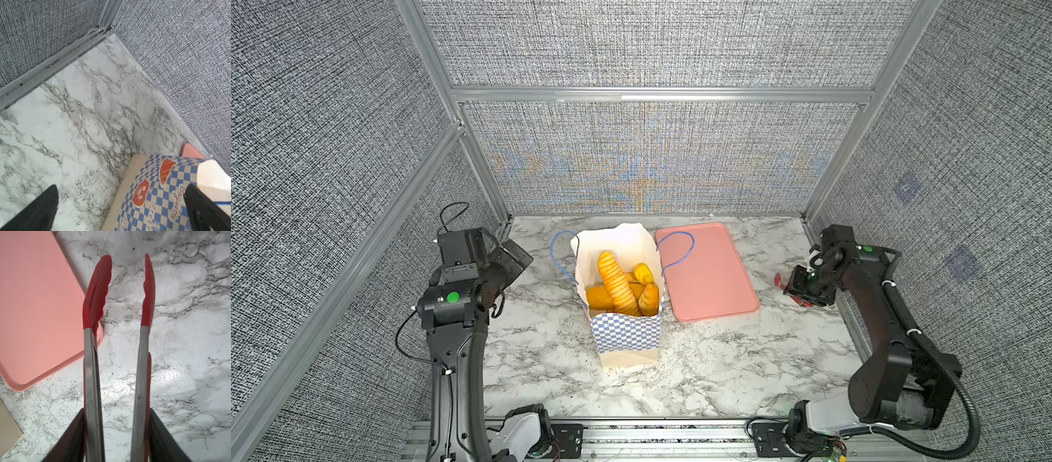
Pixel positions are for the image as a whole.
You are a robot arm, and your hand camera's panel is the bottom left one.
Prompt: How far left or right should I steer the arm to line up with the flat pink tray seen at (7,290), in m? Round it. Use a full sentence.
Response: Centering the tool tip on the flat pink tray seen at (7,290) calls for a sideways translation of 0.21 meters left.

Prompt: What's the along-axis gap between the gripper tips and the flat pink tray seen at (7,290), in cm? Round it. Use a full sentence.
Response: Projected onto the approach axis, the distance from the fingertips to the flat pink tray seen at (7,290) comes to 21 centimeters.

